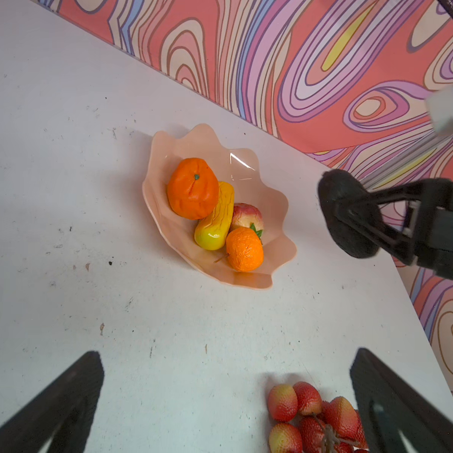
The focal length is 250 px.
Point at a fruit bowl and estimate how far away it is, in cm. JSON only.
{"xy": [234, 164], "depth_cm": 45.3}
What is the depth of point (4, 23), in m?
0.365
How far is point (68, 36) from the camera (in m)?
0.424
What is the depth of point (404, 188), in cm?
22.1
